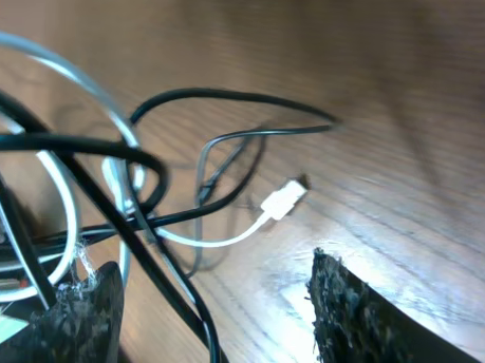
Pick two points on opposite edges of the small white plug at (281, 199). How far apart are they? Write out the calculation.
Actual size ~ 2.9 cm
Edges: (268, 213), (299, 183)
Apparent size = sqrt((299 - 268)**2 + (213 - 183)**2) = 43 px
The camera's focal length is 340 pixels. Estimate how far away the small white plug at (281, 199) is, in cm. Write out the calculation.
Distance from the camera = focal length * actual size / apparent size = 340 * 2.9 / 43 = 22.9 cm
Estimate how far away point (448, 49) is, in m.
0.161
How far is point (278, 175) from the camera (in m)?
0.221
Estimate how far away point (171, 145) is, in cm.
29.7
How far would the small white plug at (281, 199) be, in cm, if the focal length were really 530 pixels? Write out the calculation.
Distance from the camera = focal length * actual size / apparent size = 530 * 2.9 / 43 = 35.7 cm
